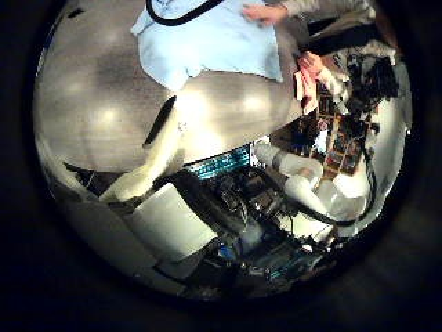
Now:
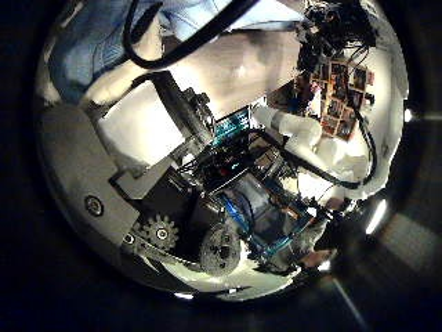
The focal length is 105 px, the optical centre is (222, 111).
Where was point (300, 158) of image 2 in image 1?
[298, 202]
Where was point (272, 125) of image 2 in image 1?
[273, 164]
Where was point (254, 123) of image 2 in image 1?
[255, 161]
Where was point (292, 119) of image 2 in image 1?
[294, 160]
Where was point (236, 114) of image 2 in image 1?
[237, 150]
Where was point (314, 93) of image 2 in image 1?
[320, 129]
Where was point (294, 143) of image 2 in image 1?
[294, 185]
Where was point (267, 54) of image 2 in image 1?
[272, 95]
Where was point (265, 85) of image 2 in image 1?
[269, 124]
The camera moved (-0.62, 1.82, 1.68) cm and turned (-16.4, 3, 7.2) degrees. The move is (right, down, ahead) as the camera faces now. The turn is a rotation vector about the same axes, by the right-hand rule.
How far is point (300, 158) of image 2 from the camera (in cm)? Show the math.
In image 1: (298, 202)
Lens distortion: too large to triangulate
Depth by eye ≈ 26.9 cm
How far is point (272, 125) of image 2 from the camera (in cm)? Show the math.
In image 1: (273, 164)
Lens distortion: too large to triangulate
Depth by eye ≈ 42.3 cm
